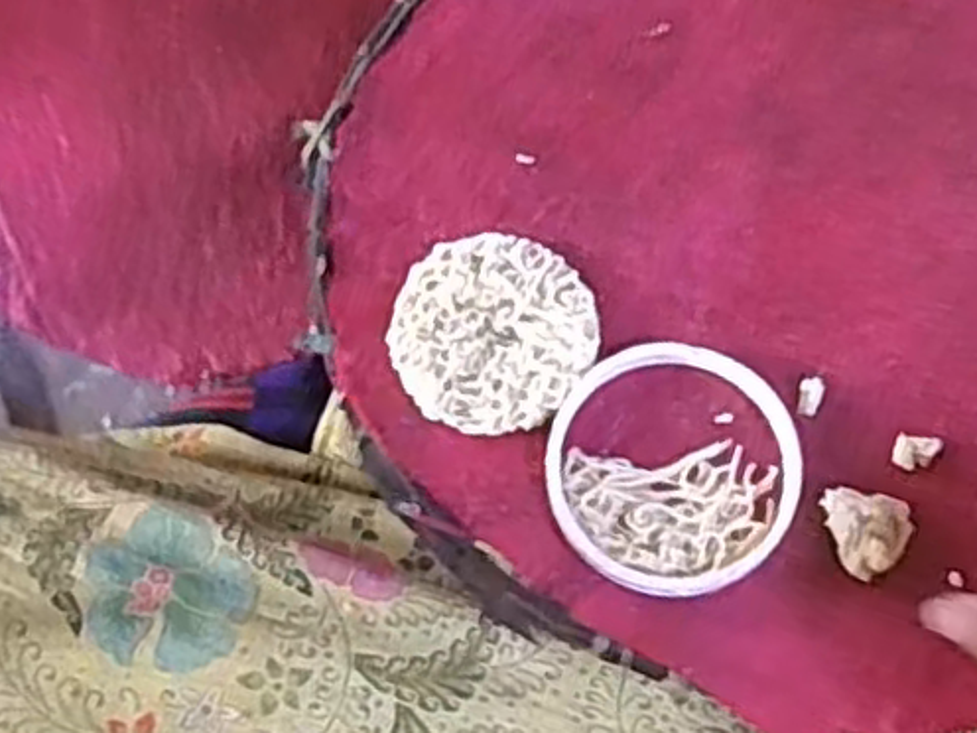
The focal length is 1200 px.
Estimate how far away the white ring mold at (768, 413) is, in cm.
42.0
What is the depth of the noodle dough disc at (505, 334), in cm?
43.3
